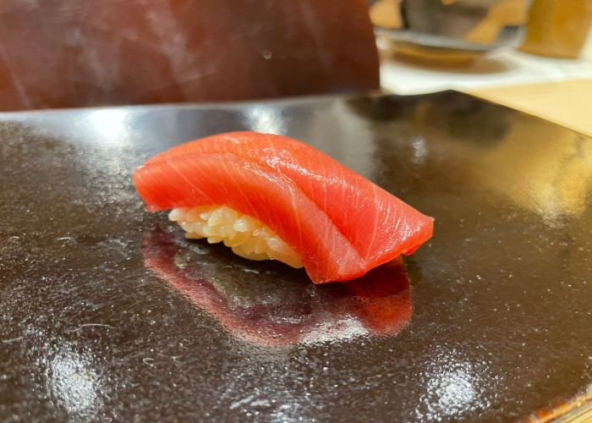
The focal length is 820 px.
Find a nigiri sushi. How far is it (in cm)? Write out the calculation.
Position in the image: (280, 203)
Edges: (138, 167), (424, 241)
Size in the image = sqrt((424 - 138)^2 + (241 - 167)^2) = 295 px
Physical size: about 6.7 cm
Depth = focal length * physical size / size in the image = 820 * 6.7 / 295 = 18.6 cm
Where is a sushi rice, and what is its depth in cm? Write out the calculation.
Position in the image: (234, 233)
Edges: (172, 210), (300, 260)
Size in the image = sqrt((300 - 172)^2 + (260 - 210)^2) = 137 px
Physical size: about 3.2 cm
Depth = focal length * physical size / size in the image = 820 * 3.2 / 137 = 19.2 cm
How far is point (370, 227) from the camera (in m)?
0.182
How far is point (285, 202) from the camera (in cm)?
17.9
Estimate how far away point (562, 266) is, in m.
0.188
